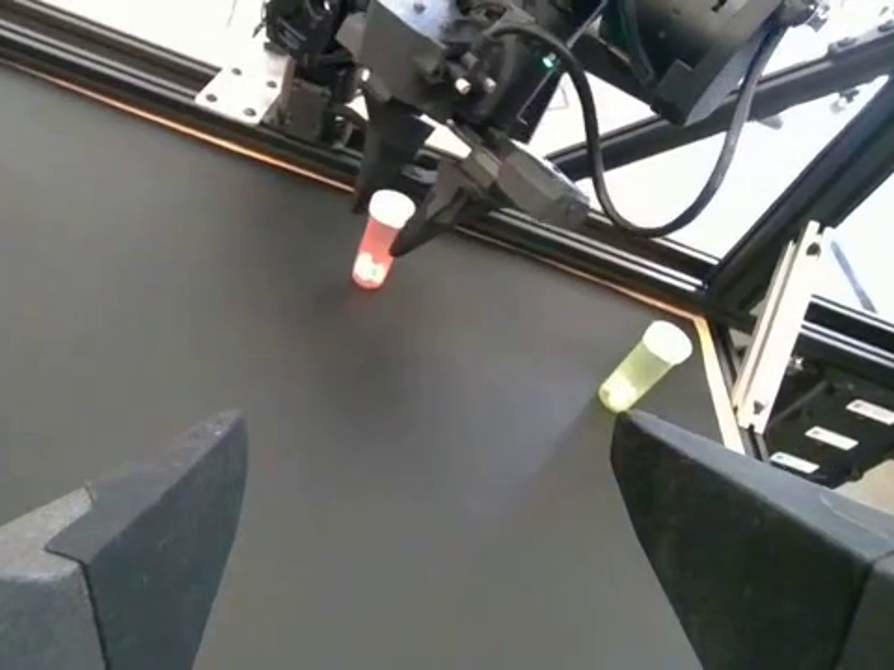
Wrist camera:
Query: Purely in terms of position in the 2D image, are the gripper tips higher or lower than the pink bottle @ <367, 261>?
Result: In the 2D image, the gripper tips appear lower than the pink bottle @ <367, 261>.
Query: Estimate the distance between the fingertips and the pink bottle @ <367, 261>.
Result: Around 280 mm, I'd say.
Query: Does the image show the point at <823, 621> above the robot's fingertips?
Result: No.
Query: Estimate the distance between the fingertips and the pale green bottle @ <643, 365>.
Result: Around 293 mm, I'd say.
